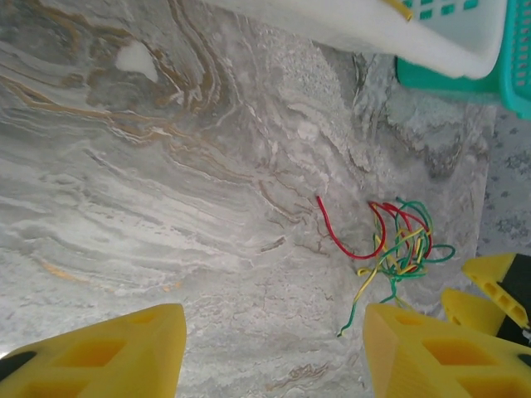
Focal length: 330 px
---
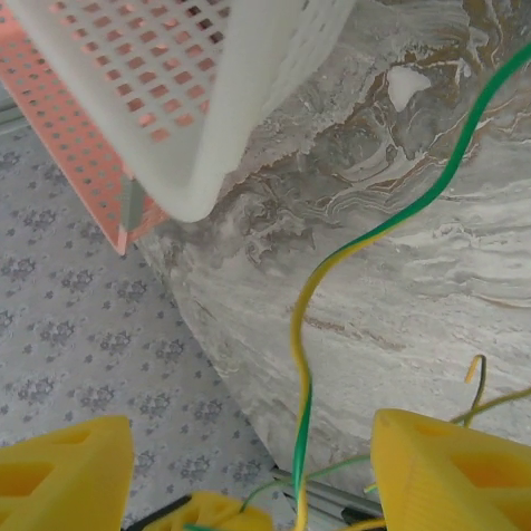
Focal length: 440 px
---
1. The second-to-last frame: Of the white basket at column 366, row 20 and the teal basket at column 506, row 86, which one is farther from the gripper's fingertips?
teal basket
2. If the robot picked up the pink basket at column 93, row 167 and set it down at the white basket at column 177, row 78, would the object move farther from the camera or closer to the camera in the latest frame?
closer
